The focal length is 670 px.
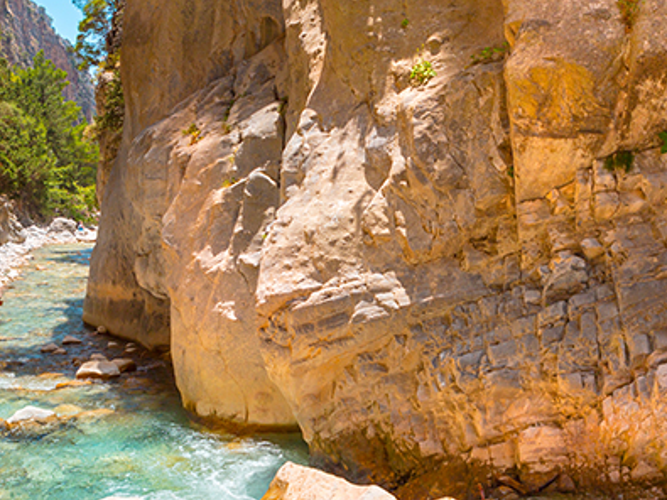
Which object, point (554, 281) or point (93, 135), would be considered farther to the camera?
point (93, 135)

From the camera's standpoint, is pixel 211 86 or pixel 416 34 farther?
pixel 211 86

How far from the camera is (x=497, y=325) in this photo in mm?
7655

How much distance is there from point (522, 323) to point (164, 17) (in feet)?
36.7

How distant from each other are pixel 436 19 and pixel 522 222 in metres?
2.98

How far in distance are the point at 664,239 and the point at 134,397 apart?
9.00 meters

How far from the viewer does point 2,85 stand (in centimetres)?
3045

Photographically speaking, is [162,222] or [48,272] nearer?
[162,222]

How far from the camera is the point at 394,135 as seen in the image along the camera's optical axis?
8557 millimetres

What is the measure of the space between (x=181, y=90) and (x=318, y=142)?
617 centimetres

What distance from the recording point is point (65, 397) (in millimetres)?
11803

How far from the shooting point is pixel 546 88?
23.9 ft

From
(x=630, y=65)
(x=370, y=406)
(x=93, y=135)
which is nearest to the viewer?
(x=630, y=65)

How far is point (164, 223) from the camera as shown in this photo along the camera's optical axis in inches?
475

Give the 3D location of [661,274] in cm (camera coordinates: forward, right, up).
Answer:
(693, 338, -24)

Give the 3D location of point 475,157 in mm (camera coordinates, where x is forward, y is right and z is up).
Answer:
(8060, 1721, 1123)

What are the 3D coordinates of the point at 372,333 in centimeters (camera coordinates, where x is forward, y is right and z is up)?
(820, 47, -101)

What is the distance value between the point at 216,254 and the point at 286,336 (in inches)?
108

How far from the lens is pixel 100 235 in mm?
16409

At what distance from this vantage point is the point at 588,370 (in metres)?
7.01

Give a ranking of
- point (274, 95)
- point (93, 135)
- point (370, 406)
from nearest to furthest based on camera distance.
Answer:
point (370, 406) < point (274, 95) < point (93, 135)

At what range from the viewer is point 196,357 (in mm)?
11009

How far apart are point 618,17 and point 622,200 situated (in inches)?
77.2
